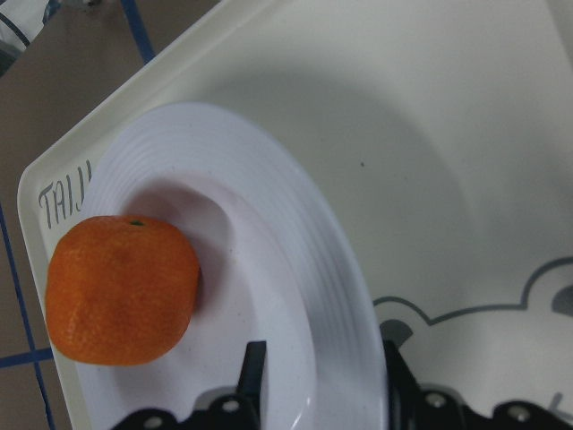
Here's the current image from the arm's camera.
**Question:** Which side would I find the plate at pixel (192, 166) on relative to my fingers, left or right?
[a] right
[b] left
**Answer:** b

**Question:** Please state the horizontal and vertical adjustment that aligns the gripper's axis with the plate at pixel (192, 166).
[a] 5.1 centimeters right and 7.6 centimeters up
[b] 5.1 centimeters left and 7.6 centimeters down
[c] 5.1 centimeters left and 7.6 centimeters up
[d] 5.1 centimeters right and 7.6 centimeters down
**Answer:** c

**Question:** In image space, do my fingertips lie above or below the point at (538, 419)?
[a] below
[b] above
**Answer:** b

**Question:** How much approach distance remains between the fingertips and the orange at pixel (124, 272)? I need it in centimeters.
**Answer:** 2.4 centimeters

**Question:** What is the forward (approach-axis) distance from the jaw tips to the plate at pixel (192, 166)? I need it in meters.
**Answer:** 0.018 meters

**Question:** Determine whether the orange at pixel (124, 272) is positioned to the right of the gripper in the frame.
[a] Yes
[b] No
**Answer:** b

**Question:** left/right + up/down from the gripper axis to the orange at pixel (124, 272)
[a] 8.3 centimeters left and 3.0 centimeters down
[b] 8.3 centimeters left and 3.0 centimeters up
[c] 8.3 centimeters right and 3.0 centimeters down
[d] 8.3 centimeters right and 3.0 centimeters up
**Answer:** b

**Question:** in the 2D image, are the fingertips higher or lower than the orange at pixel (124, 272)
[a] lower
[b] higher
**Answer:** a

